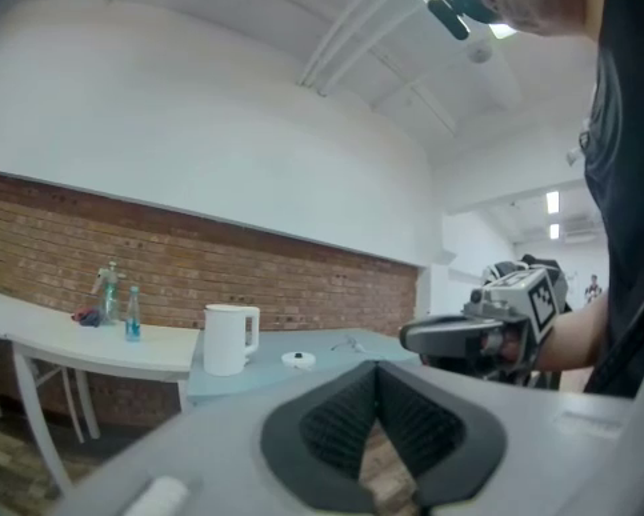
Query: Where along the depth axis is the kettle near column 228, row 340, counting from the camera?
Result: ~0.629 m
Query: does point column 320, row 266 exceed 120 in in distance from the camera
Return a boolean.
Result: false
